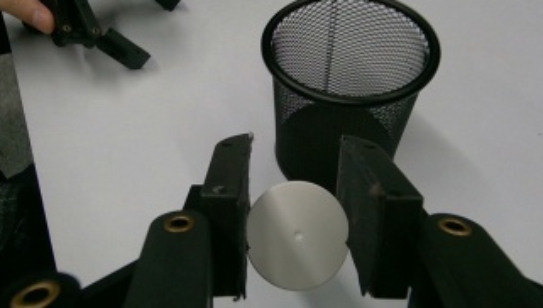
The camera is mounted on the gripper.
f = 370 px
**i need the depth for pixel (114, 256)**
22.9 centimetres

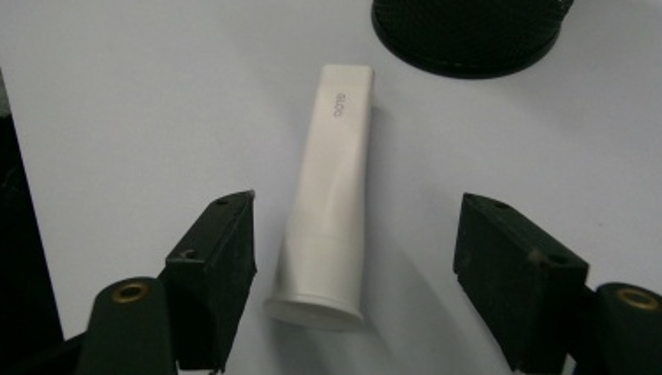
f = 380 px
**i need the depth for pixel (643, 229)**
12.5 centimetres

